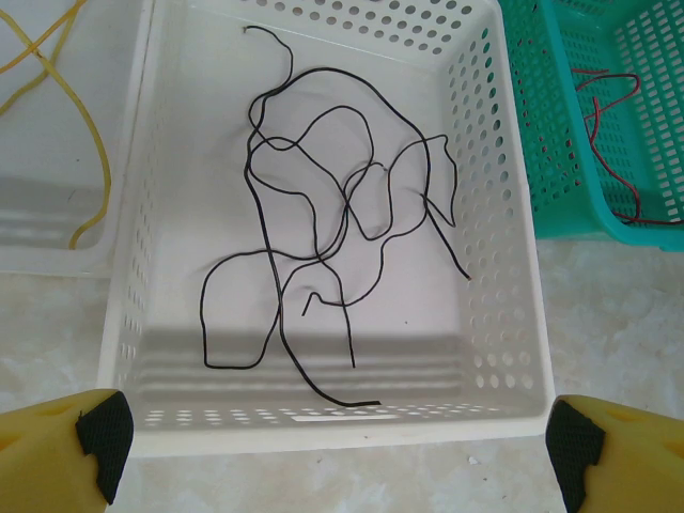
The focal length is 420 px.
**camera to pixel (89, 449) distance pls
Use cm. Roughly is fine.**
8 centimetres.

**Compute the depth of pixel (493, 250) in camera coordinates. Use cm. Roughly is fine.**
32 centimetres.

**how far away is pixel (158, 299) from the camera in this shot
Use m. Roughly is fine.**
0.27 metres.

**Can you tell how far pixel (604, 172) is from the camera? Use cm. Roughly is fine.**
45 centimetres.

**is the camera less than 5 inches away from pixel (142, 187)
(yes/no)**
No.

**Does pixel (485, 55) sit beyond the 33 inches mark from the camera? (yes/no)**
No.

